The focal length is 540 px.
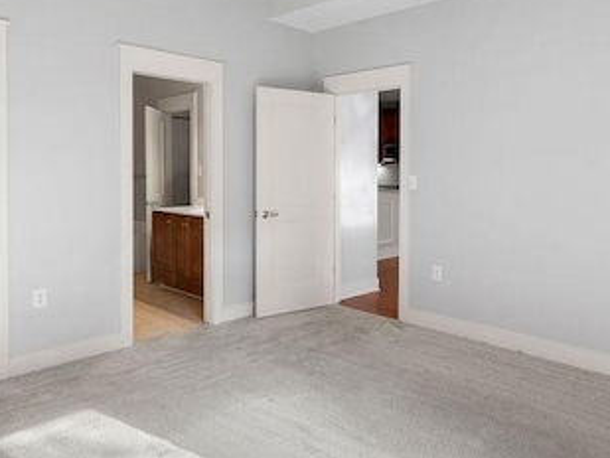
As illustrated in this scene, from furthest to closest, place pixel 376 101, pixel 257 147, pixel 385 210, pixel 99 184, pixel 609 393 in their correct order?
1. pixel 385 210
2. pixel 376 101
3. pixel 257 147
4. pixel 99 184
5. pixel 609 393

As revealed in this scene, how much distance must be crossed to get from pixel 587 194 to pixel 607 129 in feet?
1.44

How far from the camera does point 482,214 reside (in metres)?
4.01

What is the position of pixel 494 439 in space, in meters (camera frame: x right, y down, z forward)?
(0.92, 1.00, 2.63)

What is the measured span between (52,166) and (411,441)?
2760mm

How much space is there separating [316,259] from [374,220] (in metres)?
0.91

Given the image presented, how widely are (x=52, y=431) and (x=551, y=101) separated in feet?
11.6

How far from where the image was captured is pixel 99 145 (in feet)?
12.5

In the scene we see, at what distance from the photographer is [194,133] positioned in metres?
5.90

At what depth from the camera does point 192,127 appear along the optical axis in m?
5.91

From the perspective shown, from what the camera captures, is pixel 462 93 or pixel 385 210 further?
pixel 385 210

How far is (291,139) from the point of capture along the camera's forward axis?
481 cm

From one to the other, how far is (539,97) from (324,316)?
2.52 m

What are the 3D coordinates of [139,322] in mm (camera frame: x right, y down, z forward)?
(-1371, 765, 4701)

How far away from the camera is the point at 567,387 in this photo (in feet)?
10.5

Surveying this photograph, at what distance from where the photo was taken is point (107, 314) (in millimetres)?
3982

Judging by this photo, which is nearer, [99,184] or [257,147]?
[99,184]

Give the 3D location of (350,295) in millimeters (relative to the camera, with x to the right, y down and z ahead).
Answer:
(482, 655, 5538)

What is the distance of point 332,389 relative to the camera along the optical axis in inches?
128

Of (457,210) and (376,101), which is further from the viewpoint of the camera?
(376,101)

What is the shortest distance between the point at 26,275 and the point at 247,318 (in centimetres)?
181

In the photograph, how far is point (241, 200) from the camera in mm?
4732

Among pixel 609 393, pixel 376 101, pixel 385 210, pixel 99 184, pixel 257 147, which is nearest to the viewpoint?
pixel 609 393
